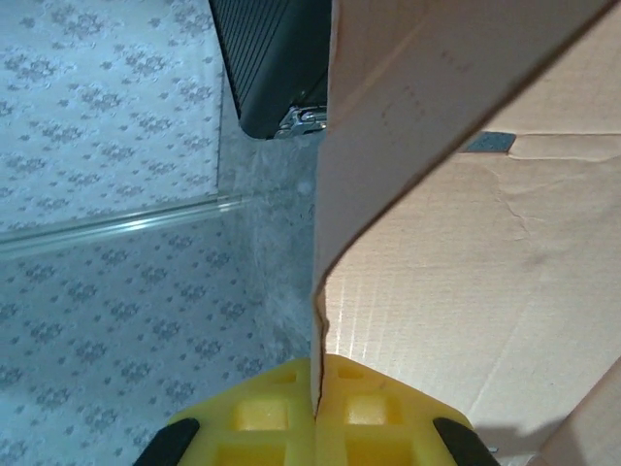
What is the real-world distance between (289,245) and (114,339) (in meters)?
0.467

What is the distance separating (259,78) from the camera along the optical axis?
0.196m

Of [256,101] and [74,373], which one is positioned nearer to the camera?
[256,101]

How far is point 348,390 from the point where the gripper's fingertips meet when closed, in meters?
0.022

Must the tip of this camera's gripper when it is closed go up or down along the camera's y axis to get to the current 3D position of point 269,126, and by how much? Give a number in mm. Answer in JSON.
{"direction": "up", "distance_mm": 100}

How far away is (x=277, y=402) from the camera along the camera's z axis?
0.234 ft

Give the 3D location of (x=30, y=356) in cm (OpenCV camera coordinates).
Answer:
(-48.6, 21.3, 64.8)

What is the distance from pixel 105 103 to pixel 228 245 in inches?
14.96

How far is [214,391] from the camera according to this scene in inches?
27.14

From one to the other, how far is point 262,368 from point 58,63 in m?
0.580

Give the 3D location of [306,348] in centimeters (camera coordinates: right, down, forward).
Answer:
(-0.7, 13.8, 45.7)

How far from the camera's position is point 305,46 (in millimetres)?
153

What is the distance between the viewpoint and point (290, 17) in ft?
0.494

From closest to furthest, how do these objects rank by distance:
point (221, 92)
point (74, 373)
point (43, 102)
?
point (43, 102) < point (221, 92) < point (74, 373)

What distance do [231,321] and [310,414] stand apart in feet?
2.369

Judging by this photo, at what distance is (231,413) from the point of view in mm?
68

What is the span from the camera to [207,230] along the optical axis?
0.832 m

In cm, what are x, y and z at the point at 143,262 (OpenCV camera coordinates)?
(-34.3, 5.9, 76.7)

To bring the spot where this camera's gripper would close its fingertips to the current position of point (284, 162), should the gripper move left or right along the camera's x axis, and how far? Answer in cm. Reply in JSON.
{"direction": "left", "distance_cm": 2.8}

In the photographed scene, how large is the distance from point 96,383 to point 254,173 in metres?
0.481

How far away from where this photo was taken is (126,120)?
0.574 meters

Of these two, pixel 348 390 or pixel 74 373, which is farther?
pixel 74 373

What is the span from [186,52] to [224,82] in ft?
0.196

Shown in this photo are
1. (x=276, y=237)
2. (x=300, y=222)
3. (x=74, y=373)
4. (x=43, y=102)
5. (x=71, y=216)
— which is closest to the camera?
(x=300, y=222)

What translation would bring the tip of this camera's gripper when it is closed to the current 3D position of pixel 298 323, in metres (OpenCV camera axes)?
(-0.017, 0.074, 0.367)

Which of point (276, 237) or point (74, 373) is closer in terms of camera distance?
point (276, 237)

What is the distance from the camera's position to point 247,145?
1.604ft
